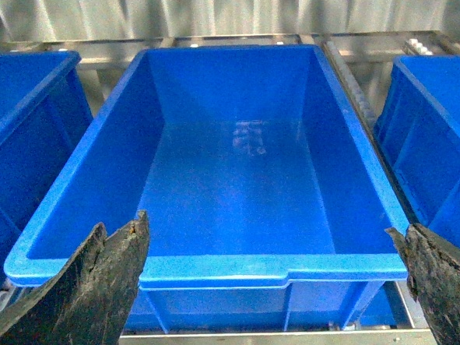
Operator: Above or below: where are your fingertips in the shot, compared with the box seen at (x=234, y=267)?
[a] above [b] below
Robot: a
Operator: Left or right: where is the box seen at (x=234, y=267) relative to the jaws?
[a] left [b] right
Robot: a
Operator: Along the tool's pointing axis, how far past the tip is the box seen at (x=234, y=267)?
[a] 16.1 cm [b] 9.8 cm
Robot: b
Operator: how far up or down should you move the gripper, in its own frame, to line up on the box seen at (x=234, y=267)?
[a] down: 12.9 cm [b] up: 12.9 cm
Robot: a
